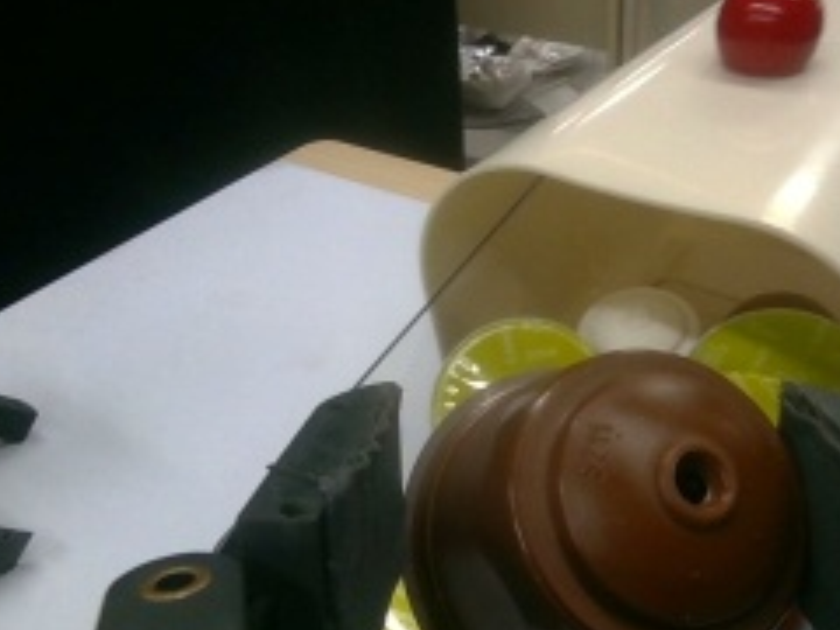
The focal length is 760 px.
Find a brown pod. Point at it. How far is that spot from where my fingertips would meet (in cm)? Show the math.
Where the fingertips would meet: pixel (576, 429), depth ≈ 11.2 cm
Brown pod: pixel (607, 530), depth ≈ 7.8 cm
Forward = object depth - fingertip depth = 7.8 - 11.2 = -3.4 cm
Right of the fingertips ≈ 0.0 cm
Down from the fingertips ≈ 0.8 cm
Total distance = sqrt(forward^2 + right^2 + down^2) = sqrt((-3.4)^2 + 0.0^2 + 0.8^2) = 3.5 cm
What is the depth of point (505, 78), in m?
2.092
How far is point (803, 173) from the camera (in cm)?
15.3
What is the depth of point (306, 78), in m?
1.038
